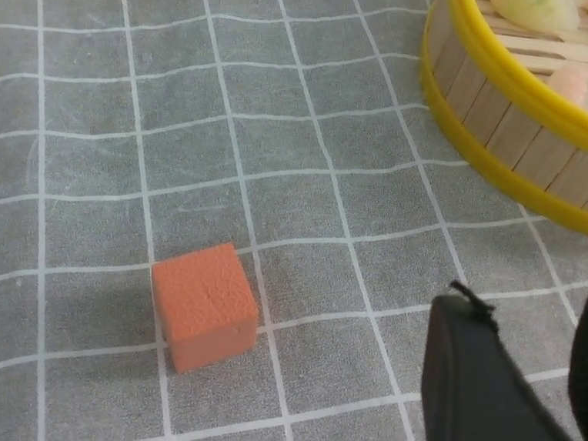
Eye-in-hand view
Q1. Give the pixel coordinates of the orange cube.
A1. (203, 306)

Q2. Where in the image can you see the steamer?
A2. (501, 80)

